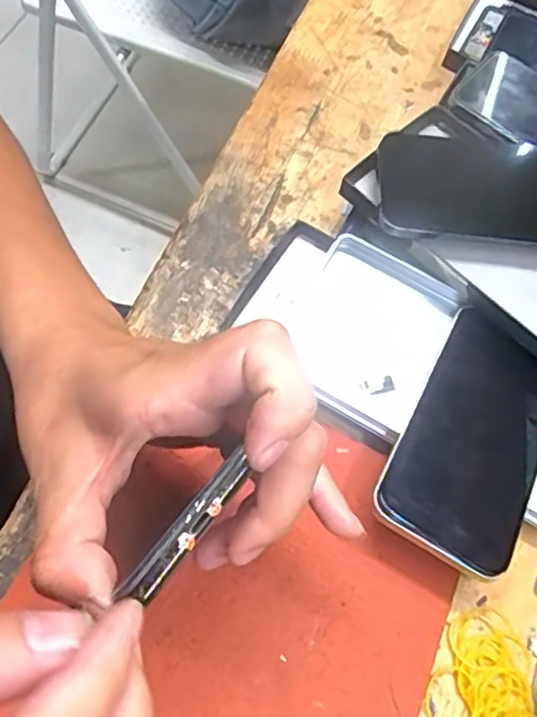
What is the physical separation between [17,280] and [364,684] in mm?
255

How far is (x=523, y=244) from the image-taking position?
1.228ft

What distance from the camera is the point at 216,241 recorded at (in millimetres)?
407

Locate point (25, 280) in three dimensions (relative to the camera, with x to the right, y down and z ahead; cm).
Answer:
(-10.9, -3.5, 28.1)

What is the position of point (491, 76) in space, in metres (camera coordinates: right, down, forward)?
(0.162, -0.206, 0.456)

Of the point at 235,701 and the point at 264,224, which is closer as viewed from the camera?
the point at 235,701

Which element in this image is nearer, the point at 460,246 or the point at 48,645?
the point at 48,645

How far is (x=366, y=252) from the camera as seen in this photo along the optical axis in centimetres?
39.0

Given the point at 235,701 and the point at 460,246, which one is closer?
the point at 235,701

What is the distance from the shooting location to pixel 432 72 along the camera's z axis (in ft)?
1.58

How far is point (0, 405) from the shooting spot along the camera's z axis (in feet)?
1.32

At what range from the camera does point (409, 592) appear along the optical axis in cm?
33.5

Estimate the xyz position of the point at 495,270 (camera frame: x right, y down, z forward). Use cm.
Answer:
(13.8, -5.5, 38.9)

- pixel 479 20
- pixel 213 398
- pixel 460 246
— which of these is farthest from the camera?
pixel 479 20

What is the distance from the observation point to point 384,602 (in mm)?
332

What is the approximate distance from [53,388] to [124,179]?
108.3 cm

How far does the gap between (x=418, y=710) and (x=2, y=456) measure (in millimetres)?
273

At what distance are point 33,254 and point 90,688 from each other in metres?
0.20

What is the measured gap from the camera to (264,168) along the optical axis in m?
0.43

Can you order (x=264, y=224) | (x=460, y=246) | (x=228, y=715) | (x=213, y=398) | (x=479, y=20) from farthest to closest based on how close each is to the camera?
(x=479, y=20) > (x=264, y=224) > (x=460, y=246) > (x=228, y=715) > (x=213, y=398)

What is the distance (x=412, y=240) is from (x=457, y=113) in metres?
0.12

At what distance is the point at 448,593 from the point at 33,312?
25.2 centimetres

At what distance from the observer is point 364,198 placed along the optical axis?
386 mm
